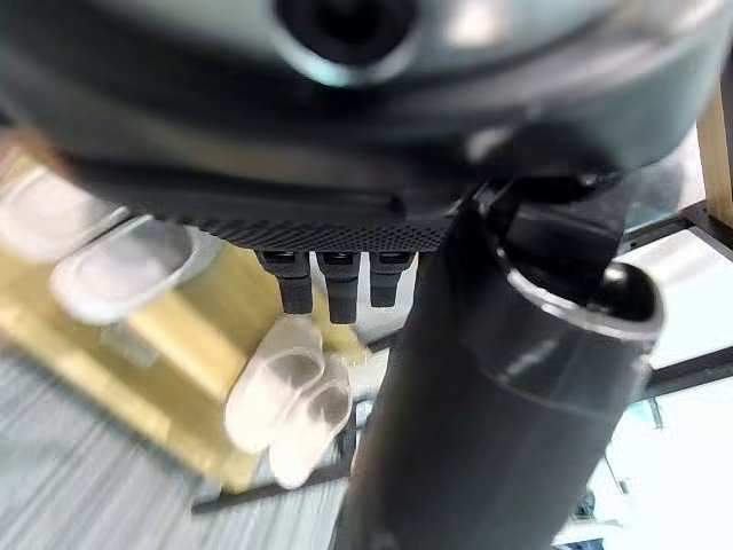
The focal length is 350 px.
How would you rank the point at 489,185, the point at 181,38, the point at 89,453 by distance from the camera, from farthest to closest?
the point at 89,453
the point at 489,185
the point at 181,38

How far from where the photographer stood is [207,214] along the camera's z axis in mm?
66

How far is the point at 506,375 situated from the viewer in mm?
60

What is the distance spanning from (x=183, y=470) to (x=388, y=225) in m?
0.777

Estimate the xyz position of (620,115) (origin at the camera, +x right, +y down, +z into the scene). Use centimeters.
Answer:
(3.4, -2.5, 4.9)

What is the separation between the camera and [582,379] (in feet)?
0.190

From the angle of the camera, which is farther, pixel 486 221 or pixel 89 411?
pixel 89 411

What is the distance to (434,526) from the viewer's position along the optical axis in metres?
0.073

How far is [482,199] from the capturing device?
0.211 feet

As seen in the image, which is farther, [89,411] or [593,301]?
[89,411]

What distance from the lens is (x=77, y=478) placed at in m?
0.519

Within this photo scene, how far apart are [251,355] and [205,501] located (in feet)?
1.249

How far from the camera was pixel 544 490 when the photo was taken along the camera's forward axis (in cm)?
6.8

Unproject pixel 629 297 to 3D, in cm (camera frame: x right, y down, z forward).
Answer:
(4.5, 0.2, 6.4)

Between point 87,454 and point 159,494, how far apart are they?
139 millimetres

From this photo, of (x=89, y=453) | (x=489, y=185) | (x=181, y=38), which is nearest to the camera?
(x=181, y=38)

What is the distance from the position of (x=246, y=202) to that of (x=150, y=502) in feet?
2.448

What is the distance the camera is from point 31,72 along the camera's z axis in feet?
0.138

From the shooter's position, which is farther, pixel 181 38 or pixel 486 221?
pixel 486 221

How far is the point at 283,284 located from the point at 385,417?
7.2 cm

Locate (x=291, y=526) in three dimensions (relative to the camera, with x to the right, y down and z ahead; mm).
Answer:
(-206, 534, 785)

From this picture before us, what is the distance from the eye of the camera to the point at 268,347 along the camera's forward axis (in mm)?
505

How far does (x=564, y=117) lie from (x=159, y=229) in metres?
0.435
